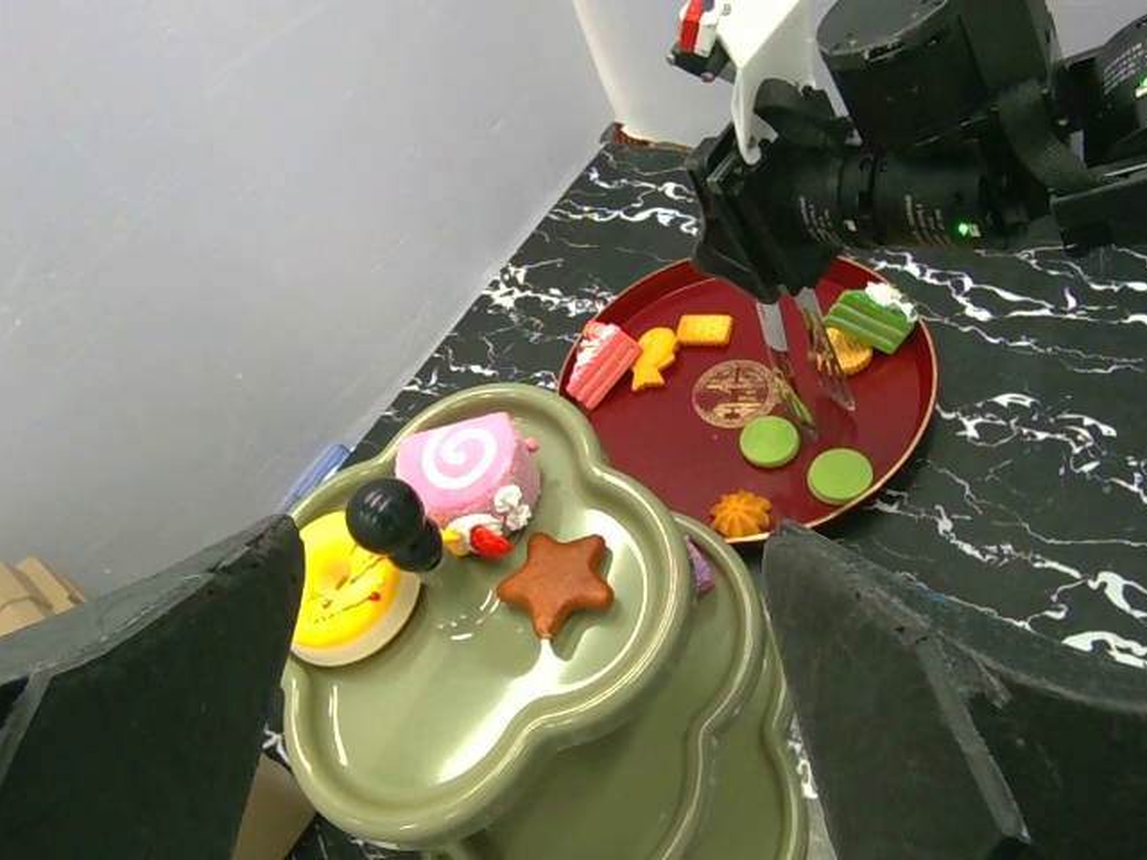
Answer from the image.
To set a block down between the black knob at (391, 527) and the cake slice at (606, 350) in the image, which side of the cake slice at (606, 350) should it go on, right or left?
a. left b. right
a.
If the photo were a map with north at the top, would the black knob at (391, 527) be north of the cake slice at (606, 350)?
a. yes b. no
b.
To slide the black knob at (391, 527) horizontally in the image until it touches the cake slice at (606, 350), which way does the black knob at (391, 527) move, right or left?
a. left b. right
b.
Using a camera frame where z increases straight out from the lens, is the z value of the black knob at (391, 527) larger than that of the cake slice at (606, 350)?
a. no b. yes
a.
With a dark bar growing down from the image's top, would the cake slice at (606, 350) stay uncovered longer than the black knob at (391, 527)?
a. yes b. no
b.
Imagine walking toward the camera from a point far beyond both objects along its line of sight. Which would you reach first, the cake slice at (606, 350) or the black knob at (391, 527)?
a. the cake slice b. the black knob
a.
